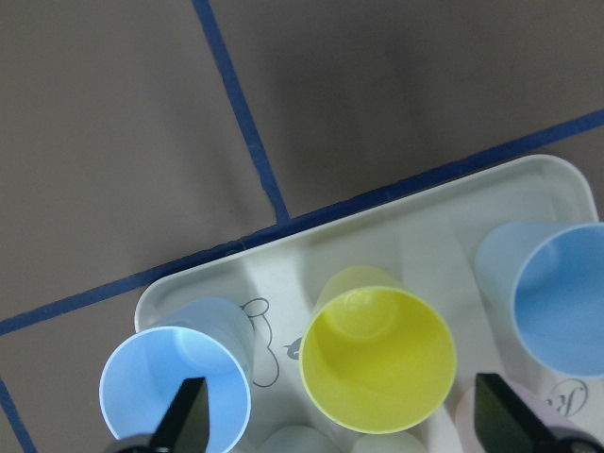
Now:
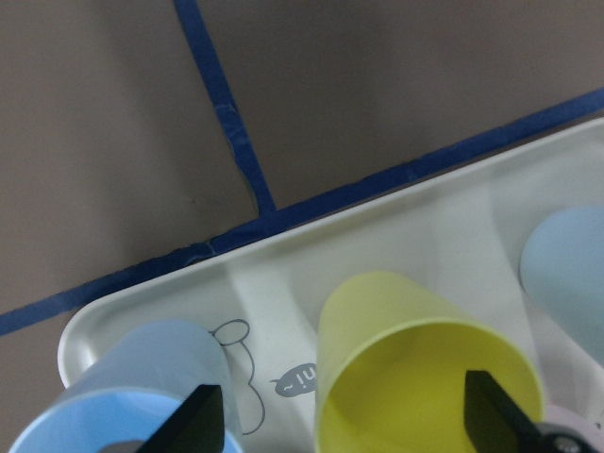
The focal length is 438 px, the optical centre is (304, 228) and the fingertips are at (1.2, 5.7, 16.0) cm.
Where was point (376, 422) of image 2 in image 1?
[354, 372]
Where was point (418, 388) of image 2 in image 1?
[389, 352]
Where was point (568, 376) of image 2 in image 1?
[520, 356]
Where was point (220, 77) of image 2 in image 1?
[252, 126]
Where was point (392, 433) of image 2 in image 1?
[365, 380]
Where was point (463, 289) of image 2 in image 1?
[431, 283]
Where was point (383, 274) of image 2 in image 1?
[366, 268]
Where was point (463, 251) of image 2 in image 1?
[430, 253]
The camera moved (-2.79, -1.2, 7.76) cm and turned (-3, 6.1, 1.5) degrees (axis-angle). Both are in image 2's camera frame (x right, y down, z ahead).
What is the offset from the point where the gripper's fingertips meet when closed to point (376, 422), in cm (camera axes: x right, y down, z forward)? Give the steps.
In image 1: (354, 372)
Lens distortion: small
With the camera's turn undone = (354, 372) rotated by (3, -6.1, -1.5) degrees = (310, 345)
Disparity in y = 345 - 422 = -77 px
Pixels from centre = 345 - 228 = 117 px
Depth = (focal length · move down - pixels from centre · move ahead) / disparity = (438 · (-1.2) - 117 · 7.76) / (-77) = (-525.6 - 907.92) / (-77) = -1433.52 / (-77) = 18.6 cm
Right of the camera = (x - centre x) · depth / focal length = (376 - 304) · 18.6 / 438 = 3.1 cm
Down from the camera = (y - centre y) · depth / focal length = (422 - 228) · 18.6 / 438 = 8.2 cm
Offset = (right, down, depth) - fingertips = (3.1, 8.2, 18.6) - (1.2, 5.7, 16.0) = (1.9, 2.5, 2.6) cm
Would closing now pinch that exact spot? no
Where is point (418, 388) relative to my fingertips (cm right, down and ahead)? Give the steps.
In image 1: (389, 352)
Lens distortion: small
With the camera's turn undone = (389, 352) rotated by (3, -6.1, -1.5) degrees = (343, 324)
Disparity in x = 343 - 418 = -75 px
Pixels from centre = 343 - 304 = 39 px
Depth = (focal length · move right - pixels from centre · move ahead) / disparity = (438 · (-2.79) - 39 · 7.76) / (-75) = (-1222.02 - 302.64) / (-75) = -1524.66 / (-75) = 20.3 cm
Right of the camera = (x - centre x) · depth / focal length = (418 - 304) · 20.3 / 438 = 5.3 cm
Down from the camera = (y - centre y) · depth / focal length = (388 - 228) · 20.3 / 438 = 7.4 cm
Offset = (right, down, depth) - fingertips = (5.3, 7.4, 20.3) - (1.2, 5.7, 16.0) = (4.1, 1.7, 4.3) cm
Would closing now pinch that exact spot? no
